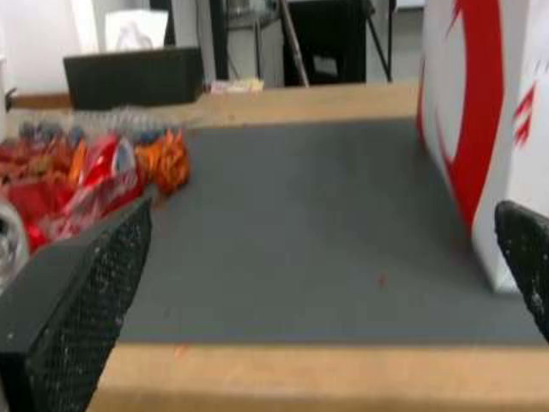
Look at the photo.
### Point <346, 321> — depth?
9.0 inches

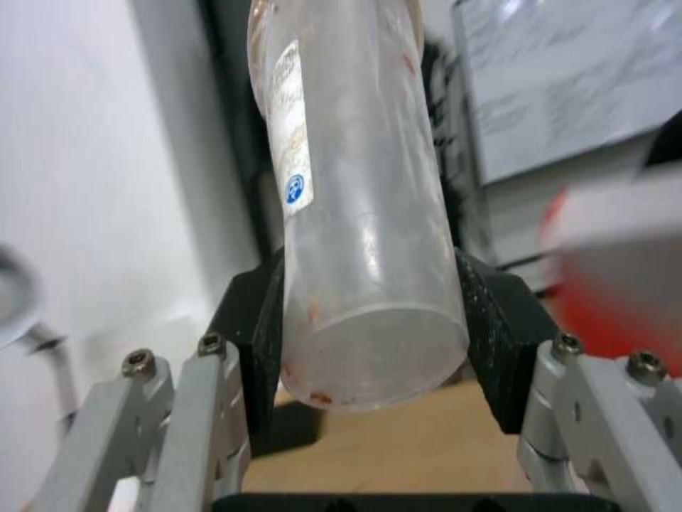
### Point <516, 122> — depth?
81.9 inches

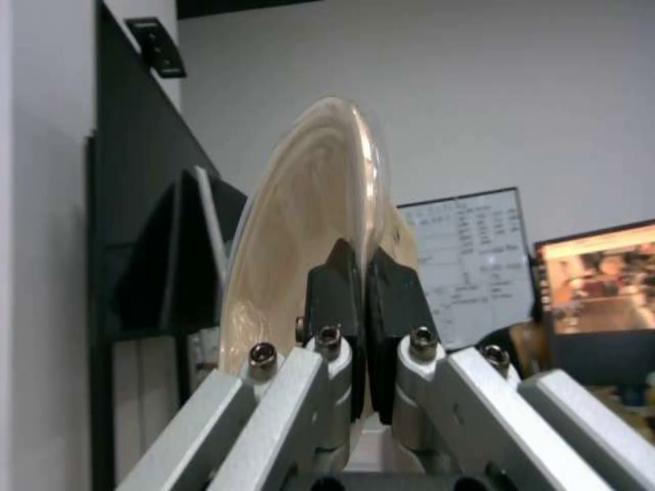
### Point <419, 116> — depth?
105.3 inches

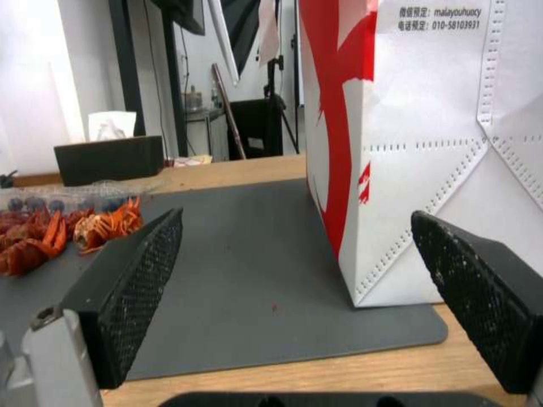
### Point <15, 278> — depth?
12.3 inches

